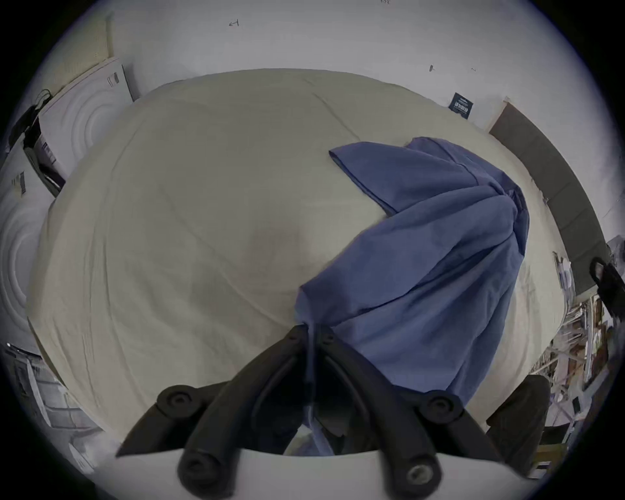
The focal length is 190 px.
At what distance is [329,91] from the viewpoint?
0.30 meters

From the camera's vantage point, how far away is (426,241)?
14.6cm

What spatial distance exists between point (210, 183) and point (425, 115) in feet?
1.79

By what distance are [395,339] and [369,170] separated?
16.1cm

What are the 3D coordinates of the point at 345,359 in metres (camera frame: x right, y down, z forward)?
(0.014, 0.048, 0.072)

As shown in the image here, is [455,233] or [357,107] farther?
[357,107]

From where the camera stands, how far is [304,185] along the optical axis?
0.15 metres

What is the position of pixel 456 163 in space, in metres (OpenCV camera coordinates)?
(0.203, -0.124, 0.190)

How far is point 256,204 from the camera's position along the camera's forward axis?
0.14 m

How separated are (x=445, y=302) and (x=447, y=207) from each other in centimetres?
9.7

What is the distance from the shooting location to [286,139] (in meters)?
0.18

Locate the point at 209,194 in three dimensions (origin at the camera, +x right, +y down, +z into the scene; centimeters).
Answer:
(-8.9, -4.8, 13.9)

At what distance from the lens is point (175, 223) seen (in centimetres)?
12.3

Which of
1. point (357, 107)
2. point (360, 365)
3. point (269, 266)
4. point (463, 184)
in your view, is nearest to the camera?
point (360, 365)

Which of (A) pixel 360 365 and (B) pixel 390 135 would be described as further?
(B) pixel 390 135

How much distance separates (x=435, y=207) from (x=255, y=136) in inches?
8.35

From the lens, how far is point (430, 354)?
0.415 ft

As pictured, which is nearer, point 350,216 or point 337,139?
point 350,216

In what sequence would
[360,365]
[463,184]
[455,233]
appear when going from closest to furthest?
[360,365], [455,233], [463,184]

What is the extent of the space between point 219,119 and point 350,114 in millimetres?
202

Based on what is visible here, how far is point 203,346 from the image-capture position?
10.0 cm

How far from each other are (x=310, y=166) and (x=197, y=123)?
199 mm

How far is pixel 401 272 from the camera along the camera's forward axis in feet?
0.46
